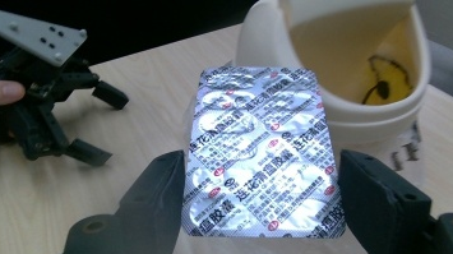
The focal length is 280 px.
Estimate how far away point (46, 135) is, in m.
0.262
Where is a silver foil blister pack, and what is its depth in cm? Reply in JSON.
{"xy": [262, 190], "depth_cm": 9.3}
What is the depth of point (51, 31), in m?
0.256
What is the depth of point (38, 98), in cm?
26.8
